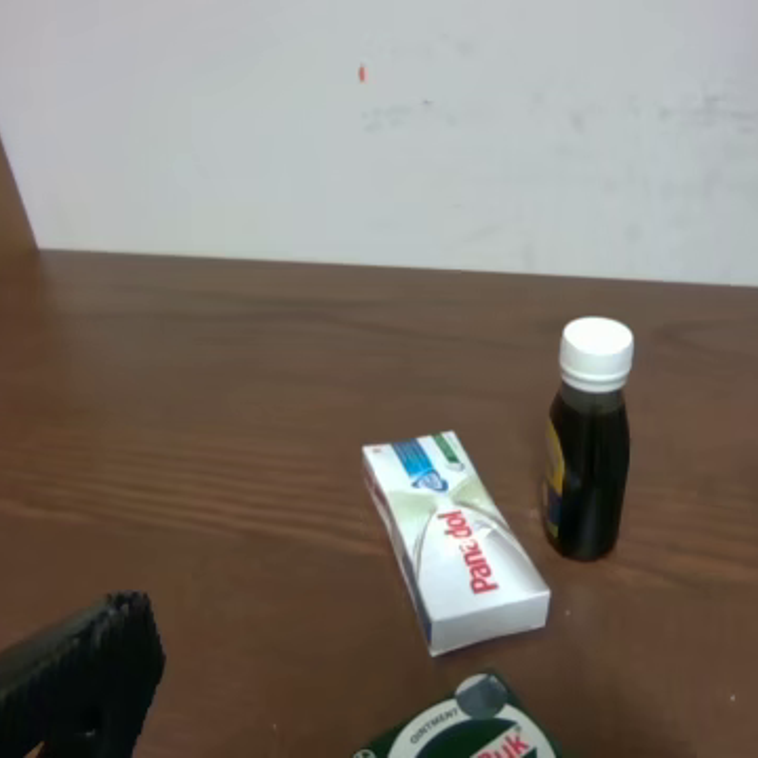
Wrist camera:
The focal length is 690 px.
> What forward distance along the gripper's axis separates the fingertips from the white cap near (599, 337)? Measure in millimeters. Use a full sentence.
The gripper's remaining advance to be level with the white cap near (599, 337) is 186 mm.
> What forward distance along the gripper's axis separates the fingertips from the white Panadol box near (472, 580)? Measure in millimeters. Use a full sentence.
The gripper's remaining advance to be level with the white Panadol box near (472, 580) is 142 mm.
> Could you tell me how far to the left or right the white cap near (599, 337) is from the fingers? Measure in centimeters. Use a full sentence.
Laterally, the white cap near (599, 337) lies away from the gripper tips by 5.4 cm right.
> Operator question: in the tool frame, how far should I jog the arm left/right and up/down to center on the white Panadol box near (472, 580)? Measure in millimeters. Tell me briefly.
Move the gripper 3 mm right and 122 mm down.
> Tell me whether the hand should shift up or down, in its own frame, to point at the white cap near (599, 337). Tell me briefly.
Move down.
